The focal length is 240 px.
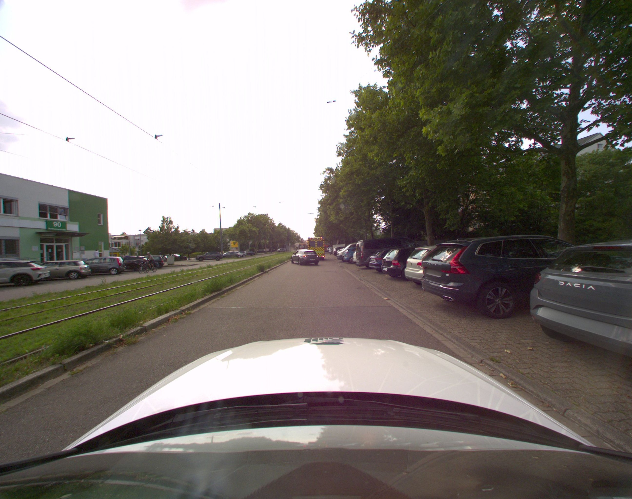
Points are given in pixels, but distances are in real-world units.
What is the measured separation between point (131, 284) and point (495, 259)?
14.0m

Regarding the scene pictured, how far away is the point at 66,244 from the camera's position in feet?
91.3

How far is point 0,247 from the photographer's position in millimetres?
21982

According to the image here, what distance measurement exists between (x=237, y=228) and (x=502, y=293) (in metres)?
58.1

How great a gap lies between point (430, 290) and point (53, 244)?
38518 millimetres

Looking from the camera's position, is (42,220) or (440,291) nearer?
(440,291)

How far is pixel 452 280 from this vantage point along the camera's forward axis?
4.96 meters

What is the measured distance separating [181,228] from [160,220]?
341 cm

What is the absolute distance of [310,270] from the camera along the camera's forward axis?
16278 millimetres

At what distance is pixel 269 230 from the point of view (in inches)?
3076

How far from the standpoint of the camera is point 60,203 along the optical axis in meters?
27.2

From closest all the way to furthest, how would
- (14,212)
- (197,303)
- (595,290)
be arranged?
(595,290), (197,303), (14,212)

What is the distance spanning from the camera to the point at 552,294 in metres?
3.17

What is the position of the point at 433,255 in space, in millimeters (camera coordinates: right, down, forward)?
(2891, 195, 6038)

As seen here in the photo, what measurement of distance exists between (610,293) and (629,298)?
150 mm

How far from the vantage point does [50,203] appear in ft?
85.7

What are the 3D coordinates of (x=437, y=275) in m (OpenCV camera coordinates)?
(2.69, 0.62, 5.45)

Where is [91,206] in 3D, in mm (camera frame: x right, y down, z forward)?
(-29940, -5319, 30857)

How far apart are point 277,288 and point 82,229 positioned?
3482cm

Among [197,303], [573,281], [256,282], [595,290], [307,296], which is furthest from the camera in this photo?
[256,282]

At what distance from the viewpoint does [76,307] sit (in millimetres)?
6686

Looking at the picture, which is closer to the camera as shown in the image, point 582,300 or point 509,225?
point 582,300

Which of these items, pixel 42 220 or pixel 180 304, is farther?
pixel 42 220
